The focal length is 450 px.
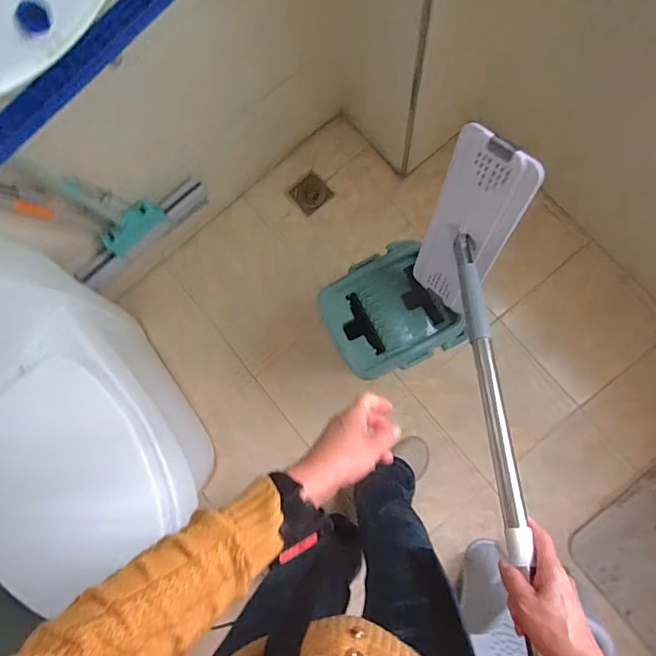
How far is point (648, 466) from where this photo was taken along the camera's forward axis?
1046mm

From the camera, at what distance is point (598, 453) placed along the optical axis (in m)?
1.059

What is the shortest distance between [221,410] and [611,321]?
101.2 cm

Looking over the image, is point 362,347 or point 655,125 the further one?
point 655,125

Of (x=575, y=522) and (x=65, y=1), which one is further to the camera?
(x=575, y=522)

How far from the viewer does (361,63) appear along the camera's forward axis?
1136 millimetres

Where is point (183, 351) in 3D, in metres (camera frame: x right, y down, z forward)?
(-0.389, 0.064, 1.197)

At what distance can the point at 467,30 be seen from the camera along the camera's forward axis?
3.417ft

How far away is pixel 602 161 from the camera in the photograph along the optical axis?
3.354ft

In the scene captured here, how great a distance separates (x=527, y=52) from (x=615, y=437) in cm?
91.6

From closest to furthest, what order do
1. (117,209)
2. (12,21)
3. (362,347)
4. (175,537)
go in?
(175,537) < (12,21) < (362,347) < (117,209)

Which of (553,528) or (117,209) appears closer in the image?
(117,209)

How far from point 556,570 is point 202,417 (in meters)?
0.923

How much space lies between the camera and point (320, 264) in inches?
46.48

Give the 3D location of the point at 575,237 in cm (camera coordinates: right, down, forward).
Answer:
(61.6, -22.4, 110.9)

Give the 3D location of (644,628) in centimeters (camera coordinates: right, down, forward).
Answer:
(69.5, 65.9, 97.7)

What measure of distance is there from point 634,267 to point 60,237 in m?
1.298

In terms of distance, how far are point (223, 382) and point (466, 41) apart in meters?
1.031

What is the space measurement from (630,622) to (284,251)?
119.0 cm

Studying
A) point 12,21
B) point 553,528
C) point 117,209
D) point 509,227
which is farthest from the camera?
point 553,528

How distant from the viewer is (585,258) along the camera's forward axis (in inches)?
43.54

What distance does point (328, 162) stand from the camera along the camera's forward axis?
127.0cm

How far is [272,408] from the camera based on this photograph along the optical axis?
1186 mm
